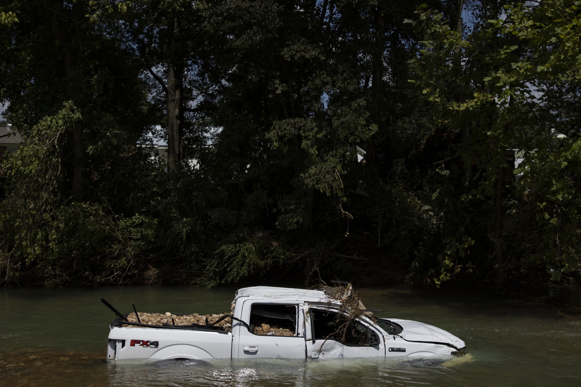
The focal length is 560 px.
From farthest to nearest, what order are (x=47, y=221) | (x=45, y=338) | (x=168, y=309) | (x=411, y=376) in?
(x=47, y=221) > (x=168, y=309) > (x=45, y=338) > (x=411, y=376)

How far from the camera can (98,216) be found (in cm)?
1972

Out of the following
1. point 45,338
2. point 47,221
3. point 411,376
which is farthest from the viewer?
point 47,221

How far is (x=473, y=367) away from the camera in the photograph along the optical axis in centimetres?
908

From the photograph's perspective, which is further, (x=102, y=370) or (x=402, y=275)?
(x=402, y=275)

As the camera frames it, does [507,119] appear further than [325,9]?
No

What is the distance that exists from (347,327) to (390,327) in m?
0.91

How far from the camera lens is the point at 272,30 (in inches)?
676

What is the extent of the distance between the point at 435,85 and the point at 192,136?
1515 centimetres

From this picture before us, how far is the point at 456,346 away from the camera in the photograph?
359 inches

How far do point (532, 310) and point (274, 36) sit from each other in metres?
11.0

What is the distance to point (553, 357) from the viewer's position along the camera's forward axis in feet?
32.6

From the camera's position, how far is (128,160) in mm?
22664

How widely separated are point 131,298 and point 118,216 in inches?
174

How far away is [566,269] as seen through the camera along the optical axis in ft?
43.7

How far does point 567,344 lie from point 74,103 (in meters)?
17.8

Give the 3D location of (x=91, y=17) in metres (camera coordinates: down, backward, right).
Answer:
(-5.86, -18.66, -6.62)

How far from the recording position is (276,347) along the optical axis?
8.46m

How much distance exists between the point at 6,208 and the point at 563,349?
16100mm

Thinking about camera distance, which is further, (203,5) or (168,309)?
(203,5)

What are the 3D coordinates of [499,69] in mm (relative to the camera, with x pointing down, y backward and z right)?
(-3105, -13742, 5213)

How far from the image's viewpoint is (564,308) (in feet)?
48.5

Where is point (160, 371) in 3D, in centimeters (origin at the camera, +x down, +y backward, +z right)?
(268, -844, -195)
